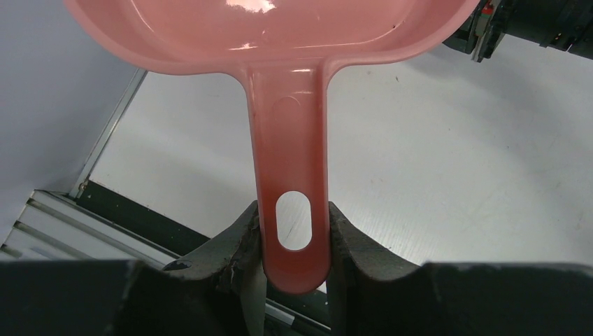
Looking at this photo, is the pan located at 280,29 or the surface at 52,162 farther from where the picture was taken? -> the surface at 52,162
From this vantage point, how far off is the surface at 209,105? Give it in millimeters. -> 388mm
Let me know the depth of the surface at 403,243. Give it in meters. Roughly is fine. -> 0.35m
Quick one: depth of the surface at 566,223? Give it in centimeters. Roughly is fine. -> 34cm
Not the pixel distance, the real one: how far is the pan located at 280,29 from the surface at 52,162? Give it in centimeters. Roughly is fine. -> 38cm
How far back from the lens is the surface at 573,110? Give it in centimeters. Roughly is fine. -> 37cm
